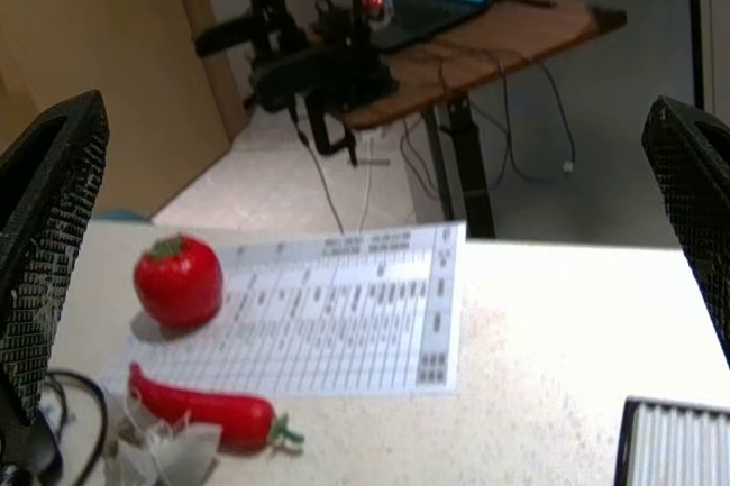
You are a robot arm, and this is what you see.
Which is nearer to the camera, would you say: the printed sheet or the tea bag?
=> tea bag
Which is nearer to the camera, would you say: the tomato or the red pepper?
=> red pepper
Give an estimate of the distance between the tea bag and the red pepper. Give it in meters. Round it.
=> 0.04
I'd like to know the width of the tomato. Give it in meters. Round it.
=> 0.07
